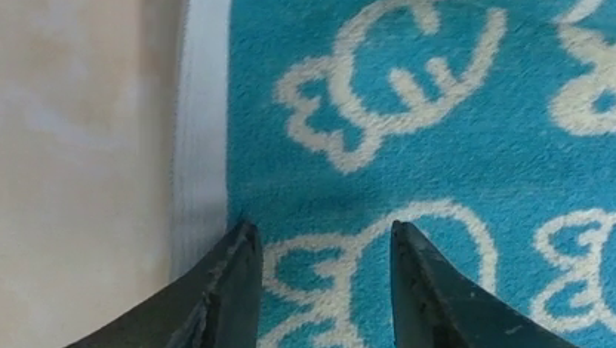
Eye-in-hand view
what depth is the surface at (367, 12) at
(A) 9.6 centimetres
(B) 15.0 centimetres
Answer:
B
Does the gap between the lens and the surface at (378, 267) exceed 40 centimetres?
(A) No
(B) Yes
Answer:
A
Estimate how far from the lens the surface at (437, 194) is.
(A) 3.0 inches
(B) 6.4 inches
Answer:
B
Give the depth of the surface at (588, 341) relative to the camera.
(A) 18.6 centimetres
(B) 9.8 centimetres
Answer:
A
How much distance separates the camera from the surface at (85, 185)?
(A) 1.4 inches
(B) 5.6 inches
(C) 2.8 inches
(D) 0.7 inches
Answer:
B
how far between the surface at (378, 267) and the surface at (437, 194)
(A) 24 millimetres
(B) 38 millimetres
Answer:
A
